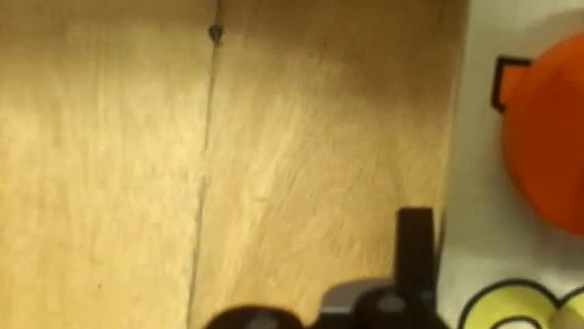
Q1. Would you say the spot at pixel (279, 65) lies more than 40 cm from where the camera is? (yes/no)
A1. No.

Q2. From the camera's point of view, is the spot at pixel (400, 167) more than 50 cm away? (yes/no)
A2. No.

Q3. Locate a circle and estimate the distance from the camera (centimeters).
A3. (566, 131), 13.4 cm

